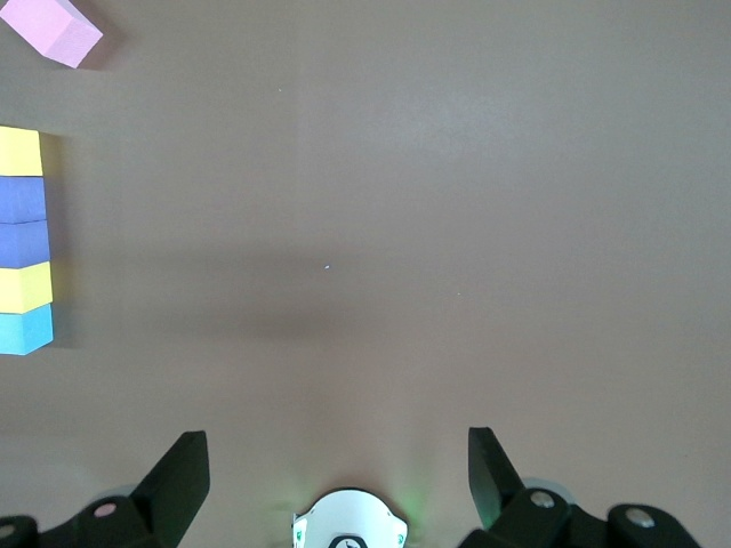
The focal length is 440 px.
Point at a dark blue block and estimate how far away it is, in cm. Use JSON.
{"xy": [21, 193], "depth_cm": 57.3}
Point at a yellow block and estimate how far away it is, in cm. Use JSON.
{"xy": [24, 285], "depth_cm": 59.3}
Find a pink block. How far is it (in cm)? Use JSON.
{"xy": [54, 27], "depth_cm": 51.4}
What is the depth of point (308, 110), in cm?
59.0
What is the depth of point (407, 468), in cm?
71.5
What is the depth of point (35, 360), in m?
0.67
